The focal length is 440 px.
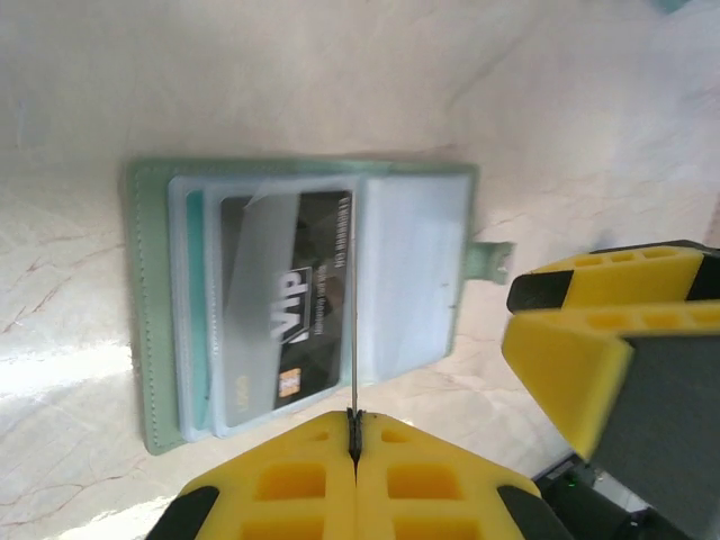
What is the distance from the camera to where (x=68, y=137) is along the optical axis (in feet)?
0.39

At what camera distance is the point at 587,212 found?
0.31 meters

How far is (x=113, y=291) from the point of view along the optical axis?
0.14 m

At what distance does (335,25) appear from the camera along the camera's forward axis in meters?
0.16

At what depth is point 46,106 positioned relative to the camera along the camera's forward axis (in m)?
0.11

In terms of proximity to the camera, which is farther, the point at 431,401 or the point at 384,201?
the point at 431,401

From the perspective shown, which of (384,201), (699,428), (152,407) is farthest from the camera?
(384,201)

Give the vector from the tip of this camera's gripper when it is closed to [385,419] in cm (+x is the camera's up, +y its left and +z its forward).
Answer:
(0.7, -0.5, -0.7)

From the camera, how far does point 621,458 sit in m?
0.11

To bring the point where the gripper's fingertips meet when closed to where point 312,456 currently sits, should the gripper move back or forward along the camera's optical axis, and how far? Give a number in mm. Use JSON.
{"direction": "back", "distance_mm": 23}

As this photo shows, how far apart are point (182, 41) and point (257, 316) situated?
89mm

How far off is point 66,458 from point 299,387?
0.08m

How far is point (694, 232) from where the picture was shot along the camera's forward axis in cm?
48.2

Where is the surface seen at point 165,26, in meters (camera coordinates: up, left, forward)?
(0.070, 0.053, 0.124)

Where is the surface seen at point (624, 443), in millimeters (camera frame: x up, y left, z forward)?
(-43, -67, 108)

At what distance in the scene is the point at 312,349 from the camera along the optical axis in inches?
6.95

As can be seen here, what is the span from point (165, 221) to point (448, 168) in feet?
0.43

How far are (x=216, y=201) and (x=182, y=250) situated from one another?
1.8cm

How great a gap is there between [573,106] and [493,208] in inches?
3.38

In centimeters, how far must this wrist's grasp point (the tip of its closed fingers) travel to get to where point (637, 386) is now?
6.8

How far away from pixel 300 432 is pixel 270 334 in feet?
0.28

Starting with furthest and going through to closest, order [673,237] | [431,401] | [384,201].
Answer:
[673,237]
[431,401]
[384,201]

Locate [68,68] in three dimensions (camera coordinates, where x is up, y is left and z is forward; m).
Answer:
(0.053, 0.074, 0.114)

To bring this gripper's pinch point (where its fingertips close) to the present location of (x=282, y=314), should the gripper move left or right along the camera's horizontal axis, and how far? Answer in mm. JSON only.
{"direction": "left", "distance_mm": 27}

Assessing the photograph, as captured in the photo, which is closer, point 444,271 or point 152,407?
point 152,407

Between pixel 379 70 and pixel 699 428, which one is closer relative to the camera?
pixel 699 428

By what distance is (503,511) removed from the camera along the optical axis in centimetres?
5.6
